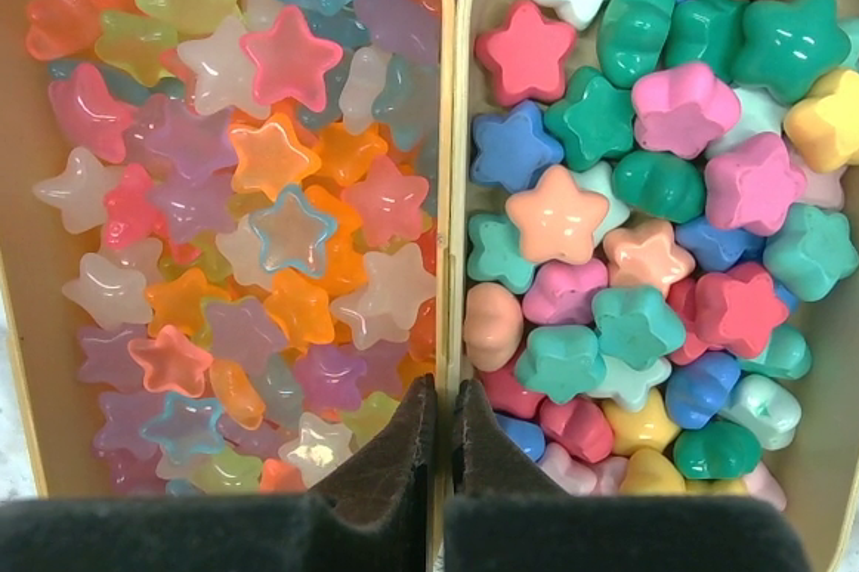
the tan tray at pixel <849, 327> side relative to gripper (left/right)	right
estimated depth of the tan tray at pixel <849, 327> (centimetres)	14
